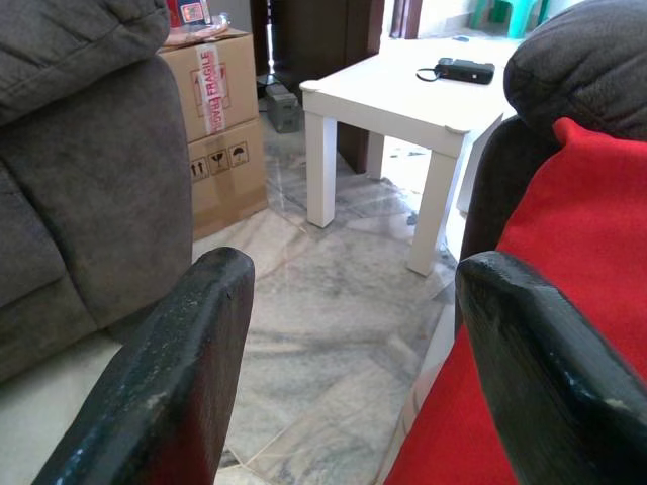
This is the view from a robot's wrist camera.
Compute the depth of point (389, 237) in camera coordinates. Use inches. 39.2 in.
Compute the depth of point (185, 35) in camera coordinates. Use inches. 29.9 in.
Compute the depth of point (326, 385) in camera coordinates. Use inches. 28.1 in.
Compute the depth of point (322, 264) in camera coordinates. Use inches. 36.5 in.
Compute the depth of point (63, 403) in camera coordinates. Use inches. 26.4 in.
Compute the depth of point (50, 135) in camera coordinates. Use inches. 18.8 in.
